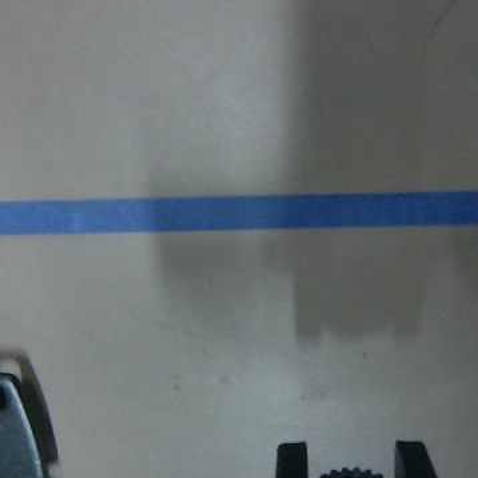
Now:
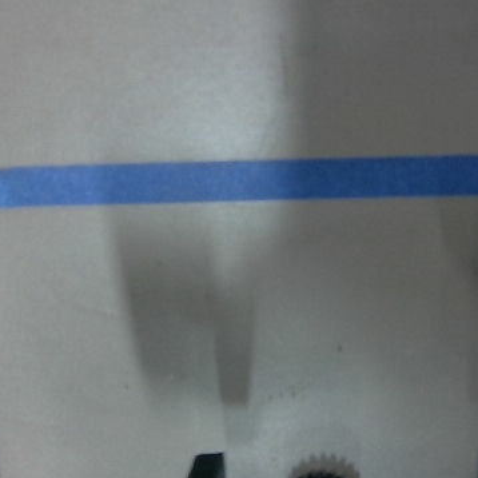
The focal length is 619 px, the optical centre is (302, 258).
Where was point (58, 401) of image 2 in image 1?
[116, 401]
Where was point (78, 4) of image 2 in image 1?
[149, 64]
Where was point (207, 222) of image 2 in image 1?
[253, 246]
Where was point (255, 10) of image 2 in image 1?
[300, 69]
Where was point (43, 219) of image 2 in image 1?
[111, 244]
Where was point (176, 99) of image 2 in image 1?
[230, 143]
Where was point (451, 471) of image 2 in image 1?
[460, 463]
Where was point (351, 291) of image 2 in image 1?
[376, 306]
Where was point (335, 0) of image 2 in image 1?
[368, 62]
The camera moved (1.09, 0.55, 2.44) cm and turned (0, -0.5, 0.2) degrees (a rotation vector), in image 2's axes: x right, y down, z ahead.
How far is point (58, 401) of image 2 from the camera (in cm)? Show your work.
Match in image 1: (116, 401)
Lens distortion: small
Corrected for the turn = (116, 401) rotated by (0, 0.5, -0.2) degrees = (122, 401)
Disparity in x = 122 − 58 = 64 px
Pixels from centre = 122 − 302 = -180 px
Depth = (focal length × move right − pixels from centre × move ahead) / disparity = (619 × 1.09 − (-180) × 2.44) / 64 = (674.71 − (-439.2)) / 64 = 1113.91 / 64 = 17.4 cm
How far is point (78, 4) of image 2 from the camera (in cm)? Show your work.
Match in image 1: (149, 64)
Lens distortion: small
Corrected for the turn = (149, 64) rotated by (0, 0.5, -0.2) degrees = (154, 65)
Disparity in x = 154 − 78 = 76 px
Pixels from centre = 154 − 302 = -148 px
Depth = (focal length × move right − pixels from centre × move ahead) / disparity = (619 × 1.09 − (-148) × 2.44) / 76 = (674.71 − (-361.12)) / 76 = 1035.83 / 76 = 13.6 cm
